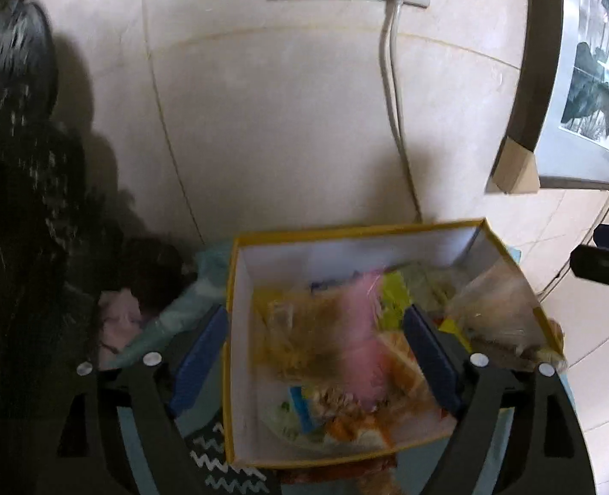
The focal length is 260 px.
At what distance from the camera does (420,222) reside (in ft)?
1.330

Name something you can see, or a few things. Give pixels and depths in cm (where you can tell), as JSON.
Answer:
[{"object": "cookie bag", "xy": [315, 341], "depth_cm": 27.6}, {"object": "box", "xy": [229, 349]}]

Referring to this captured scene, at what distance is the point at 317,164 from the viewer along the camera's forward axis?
314 millimetres

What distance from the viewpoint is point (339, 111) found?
0.869 ft

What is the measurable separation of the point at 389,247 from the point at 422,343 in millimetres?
231

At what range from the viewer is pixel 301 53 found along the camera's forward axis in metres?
0.212

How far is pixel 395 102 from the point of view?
259 mm

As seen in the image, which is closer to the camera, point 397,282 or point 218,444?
point 218,444

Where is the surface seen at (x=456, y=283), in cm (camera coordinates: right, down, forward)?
(20.4, 5.1, 30.9)

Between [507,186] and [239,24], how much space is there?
42.7 cm

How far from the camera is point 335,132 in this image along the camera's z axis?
283 millimetres

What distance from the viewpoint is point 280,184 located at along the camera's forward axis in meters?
0.330

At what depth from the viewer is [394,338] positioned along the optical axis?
0.258 meters

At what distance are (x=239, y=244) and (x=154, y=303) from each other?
0.190 metres

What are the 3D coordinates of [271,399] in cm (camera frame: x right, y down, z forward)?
(-3.8, 17.1, 26.0)

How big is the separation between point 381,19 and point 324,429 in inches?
16.11

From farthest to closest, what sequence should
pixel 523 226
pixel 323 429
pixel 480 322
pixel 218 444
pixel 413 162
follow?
pixel 523 226 → pixel 413 162 → pixel 480 322 → pixel 218 444 → pixel 323 429

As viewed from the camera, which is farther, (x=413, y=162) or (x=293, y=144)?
(x=413, y=162)
